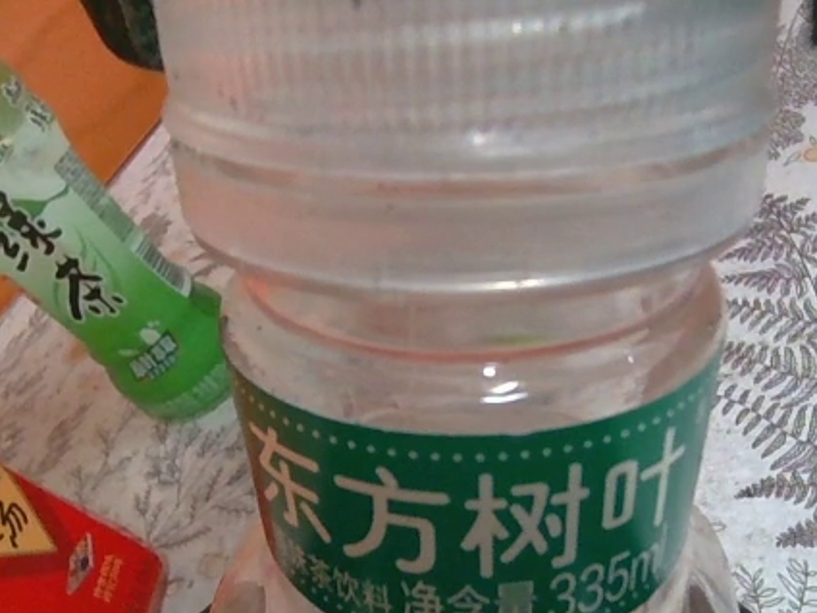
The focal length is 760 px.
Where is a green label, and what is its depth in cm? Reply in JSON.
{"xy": [478, 546], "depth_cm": 6.8}
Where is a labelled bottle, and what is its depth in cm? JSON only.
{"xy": [469, 128], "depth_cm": 5.9}
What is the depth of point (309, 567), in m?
0.077
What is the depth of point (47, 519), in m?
0.260
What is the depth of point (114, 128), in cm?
67.8
